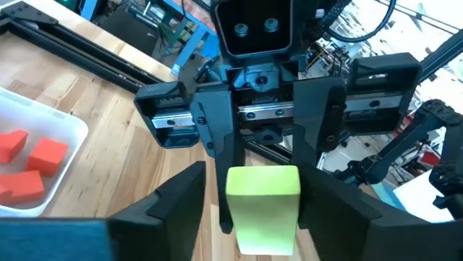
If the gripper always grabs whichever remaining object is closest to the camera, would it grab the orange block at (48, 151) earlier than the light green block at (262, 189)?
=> no
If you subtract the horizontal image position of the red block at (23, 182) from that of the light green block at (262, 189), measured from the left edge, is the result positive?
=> yes
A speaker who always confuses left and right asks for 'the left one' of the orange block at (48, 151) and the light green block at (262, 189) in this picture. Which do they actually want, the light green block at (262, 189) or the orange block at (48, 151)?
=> the light green block
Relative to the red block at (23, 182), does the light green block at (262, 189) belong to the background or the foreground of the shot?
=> the foreground
